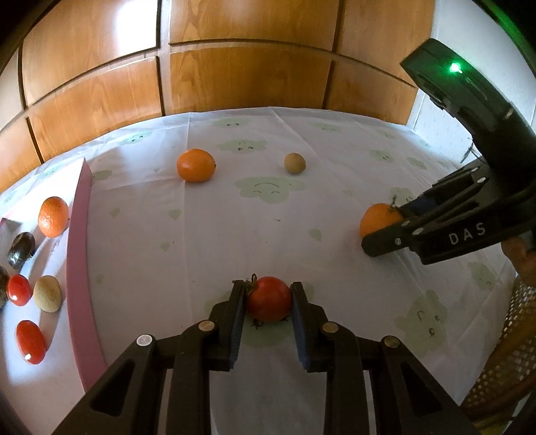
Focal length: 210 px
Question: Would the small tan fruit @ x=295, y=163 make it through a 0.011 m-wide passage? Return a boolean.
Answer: false

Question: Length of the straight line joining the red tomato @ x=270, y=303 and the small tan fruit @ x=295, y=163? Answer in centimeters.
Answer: 16 cm

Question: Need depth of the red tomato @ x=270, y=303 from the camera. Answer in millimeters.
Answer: 101 mm

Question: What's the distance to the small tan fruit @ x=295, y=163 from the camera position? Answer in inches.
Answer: 8 in

